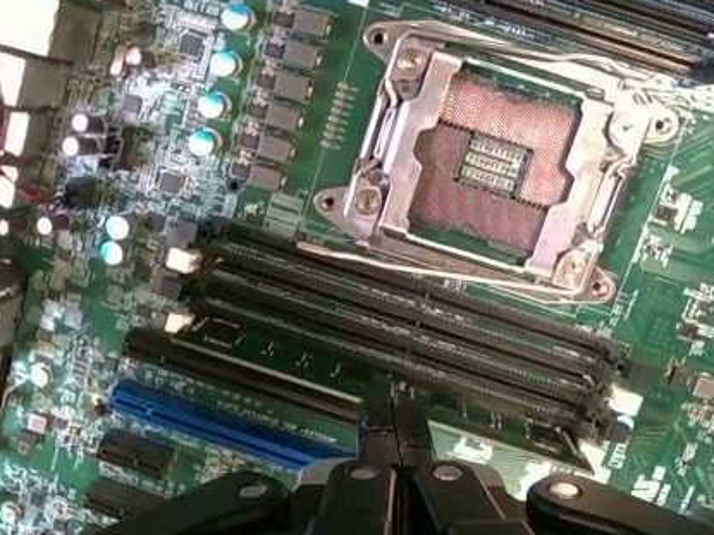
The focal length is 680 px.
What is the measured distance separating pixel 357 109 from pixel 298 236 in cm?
4.7

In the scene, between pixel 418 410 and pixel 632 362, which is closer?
pixel 418 410

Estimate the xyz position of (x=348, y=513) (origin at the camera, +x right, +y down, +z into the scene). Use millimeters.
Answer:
(-1, 35, 97)

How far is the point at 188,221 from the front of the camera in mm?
211

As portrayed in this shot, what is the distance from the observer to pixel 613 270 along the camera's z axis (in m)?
0.224

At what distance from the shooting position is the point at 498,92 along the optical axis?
21.1 cm

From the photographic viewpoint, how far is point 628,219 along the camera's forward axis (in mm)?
219

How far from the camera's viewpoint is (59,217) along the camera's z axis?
228mm

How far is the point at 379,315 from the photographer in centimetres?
22.9

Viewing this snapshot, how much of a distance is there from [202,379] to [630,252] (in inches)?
5.86

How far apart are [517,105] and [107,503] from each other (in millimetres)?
199

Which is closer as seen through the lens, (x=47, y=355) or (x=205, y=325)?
(x=205, y=325)

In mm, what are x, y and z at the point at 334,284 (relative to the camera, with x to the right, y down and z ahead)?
(-8, 6, 230)

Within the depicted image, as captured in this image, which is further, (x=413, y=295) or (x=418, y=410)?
(x=413, y=295)

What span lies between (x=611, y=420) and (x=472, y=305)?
2.19 inches

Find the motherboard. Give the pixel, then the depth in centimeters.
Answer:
(289, 150), 21.8 centimeters

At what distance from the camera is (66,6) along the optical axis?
194mm

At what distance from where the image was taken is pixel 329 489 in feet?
0.348
